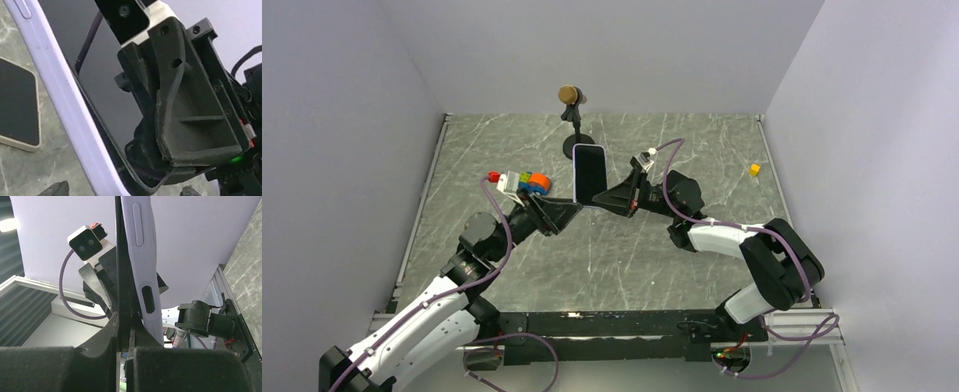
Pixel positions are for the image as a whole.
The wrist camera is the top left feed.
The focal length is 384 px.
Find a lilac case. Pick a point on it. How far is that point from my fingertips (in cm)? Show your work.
Where the fingertips would meet: pixel (122, 192), depth ≈ 14.9 cm
Lilac case: pixel (46, 47), depth ≈ 14.0 cm
Ahead = object depth − fingertip depth = 14.0 − 14.9 = -0.9 cm
Right of the fingertips ≈ -2.8 cm
Down from the fingertips ≈ -5.4 cm
Distance = √(ahead² + right² + down²) = √((-0.9)² + (-2.8)² + (-5.4)²) = 6.1 cm
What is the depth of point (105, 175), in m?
0.14
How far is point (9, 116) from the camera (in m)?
0.51
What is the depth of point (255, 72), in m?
0.31
